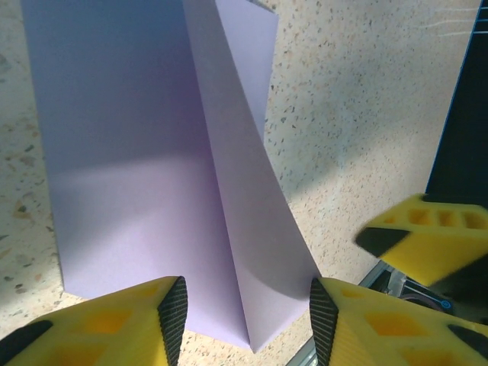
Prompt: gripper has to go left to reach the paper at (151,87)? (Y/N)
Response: Y

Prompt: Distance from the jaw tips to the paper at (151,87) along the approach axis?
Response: 3.4 cm

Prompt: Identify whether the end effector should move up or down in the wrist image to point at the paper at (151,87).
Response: up

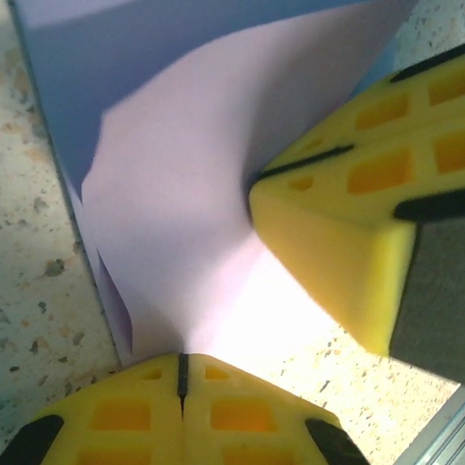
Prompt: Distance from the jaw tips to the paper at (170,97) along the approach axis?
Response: 0.9 cm

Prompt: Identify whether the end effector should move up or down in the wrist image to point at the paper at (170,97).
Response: up

